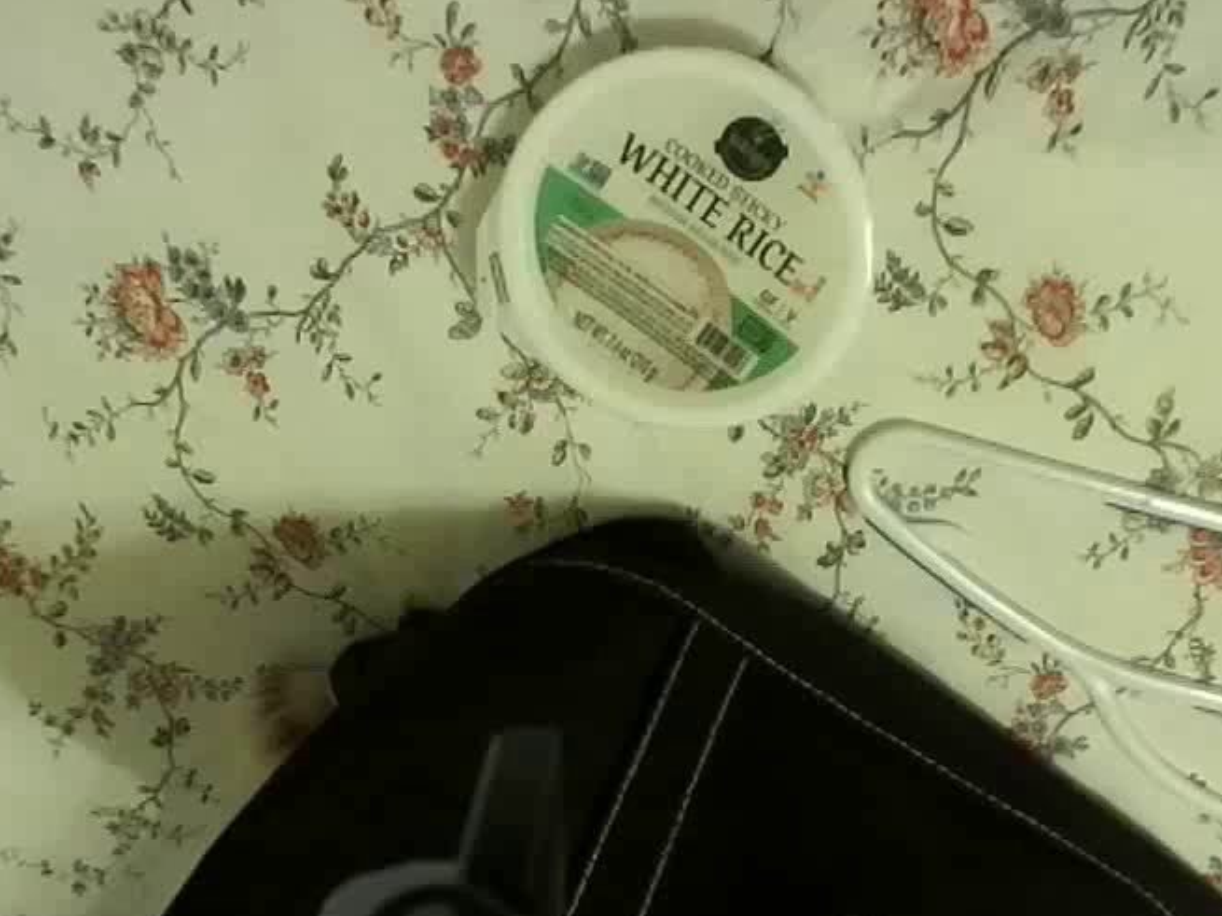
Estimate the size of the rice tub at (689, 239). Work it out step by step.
True size ≈ 13.9 cm
Edges: (531, 119), (841, 355)
Size in the image = √((841 - 531)² + (355 - 119)²) = 390 px
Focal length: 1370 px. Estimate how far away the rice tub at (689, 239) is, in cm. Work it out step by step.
Distance = focal length × true size / size in the image = 1370 × 13.9 / 390 = 48.8 cm
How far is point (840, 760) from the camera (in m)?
0.525
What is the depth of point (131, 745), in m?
0.648
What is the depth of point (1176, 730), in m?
0.578
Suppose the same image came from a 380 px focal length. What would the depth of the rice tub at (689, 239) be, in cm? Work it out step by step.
Distance = focal length × true size / size in the image = 380 × 13.9 / 390 = 13.5 cm
